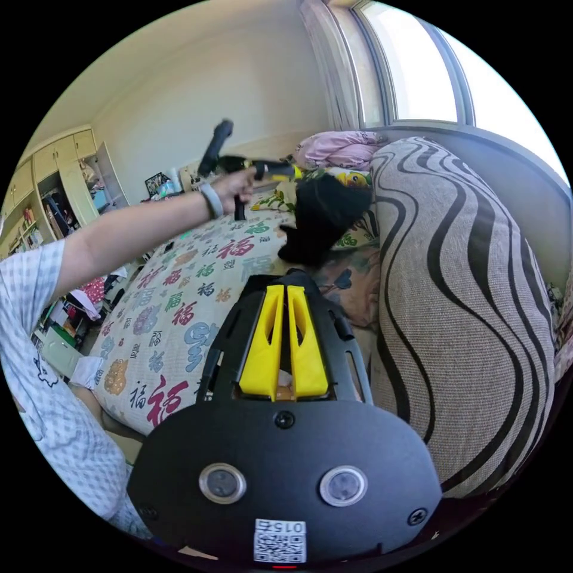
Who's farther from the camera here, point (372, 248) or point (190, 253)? Point (190, 253).
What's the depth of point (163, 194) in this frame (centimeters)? Approximately 176.3 cm.
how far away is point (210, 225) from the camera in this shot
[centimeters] Approximately 146.1 cm.
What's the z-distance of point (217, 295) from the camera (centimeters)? Approximately 70.9 cm.
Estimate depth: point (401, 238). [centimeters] Approximately 27.2 cm.
